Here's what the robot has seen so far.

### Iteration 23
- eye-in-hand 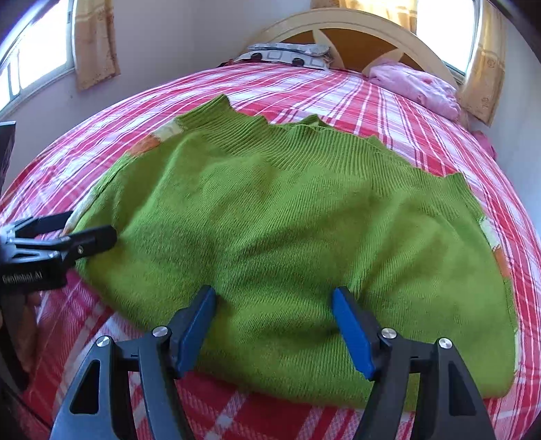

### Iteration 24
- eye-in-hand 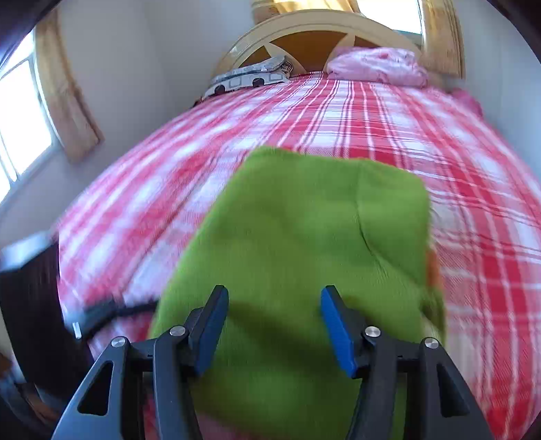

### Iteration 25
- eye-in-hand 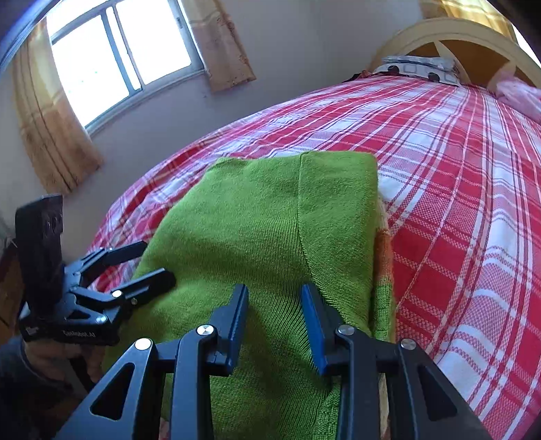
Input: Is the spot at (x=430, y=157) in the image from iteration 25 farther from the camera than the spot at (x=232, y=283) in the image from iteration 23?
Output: yes
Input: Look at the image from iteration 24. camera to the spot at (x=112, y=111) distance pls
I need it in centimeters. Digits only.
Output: 114.3
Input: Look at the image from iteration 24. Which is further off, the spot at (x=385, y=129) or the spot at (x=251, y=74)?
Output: spot at (x=251, y=74)
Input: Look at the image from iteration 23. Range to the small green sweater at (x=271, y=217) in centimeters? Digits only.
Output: 13.3
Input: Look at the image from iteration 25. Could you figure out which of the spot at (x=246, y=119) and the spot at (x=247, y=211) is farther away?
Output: spot at (x=246, y=119)
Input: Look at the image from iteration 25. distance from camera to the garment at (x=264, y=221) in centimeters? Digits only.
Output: 12.9
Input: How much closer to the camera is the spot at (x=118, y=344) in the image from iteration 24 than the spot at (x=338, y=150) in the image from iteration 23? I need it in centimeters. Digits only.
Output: 15.1
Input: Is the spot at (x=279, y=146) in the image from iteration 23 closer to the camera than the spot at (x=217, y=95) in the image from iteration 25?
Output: yes
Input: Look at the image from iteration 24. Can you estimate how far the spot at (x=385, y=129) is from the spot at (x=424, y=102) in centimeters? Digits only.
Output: 42.1
